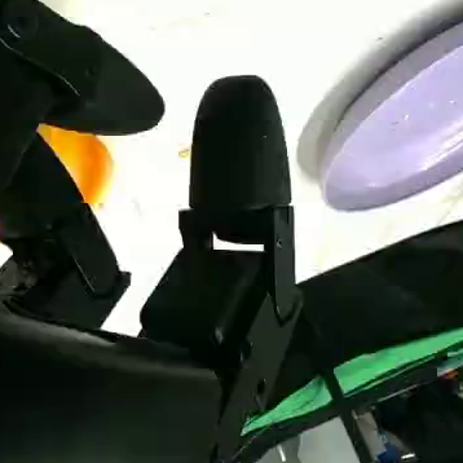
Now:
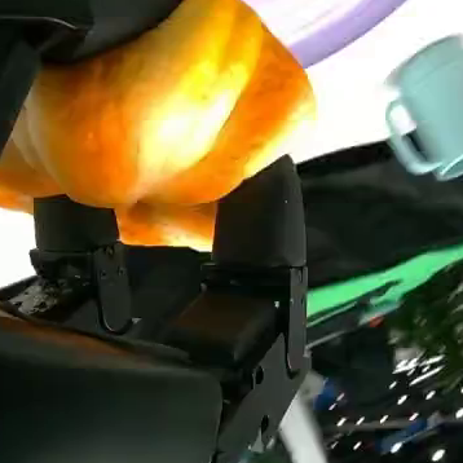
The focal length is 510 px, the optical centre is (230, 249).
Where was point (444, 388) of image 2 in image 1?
out of view
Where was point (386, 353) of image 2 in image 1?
[454, 409]
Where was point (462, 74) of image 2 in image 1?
out of view
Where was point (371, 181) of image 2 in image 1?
[450, 244]
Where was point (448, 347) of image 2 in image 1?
out of view
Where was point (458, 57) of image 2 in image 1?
out of view
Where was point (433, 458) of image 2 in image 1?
out of view
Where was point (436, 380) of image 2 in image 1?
out of view
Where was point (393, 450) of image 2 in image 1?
out of view
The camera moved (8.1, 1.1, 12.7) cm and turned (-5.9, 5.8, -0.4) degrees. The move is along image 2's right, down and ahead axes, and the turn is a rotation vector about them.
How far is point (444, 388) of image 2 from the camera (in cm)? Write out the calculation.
In image 1: out of view, so can't triangulate
Depth by eye: about 414.5 cm
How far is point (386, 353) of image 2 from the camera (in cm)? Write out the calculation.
In image 1: (454, 409)
Lens distortion: small
Without the rotation = (454, 409) rotated by (5.9, -5.8, 0.4) degrees = (389, 349)
Disparity in y = 349 - 353 = -4 px, too small to triangulate
Depth by eye: about 350.4 cm
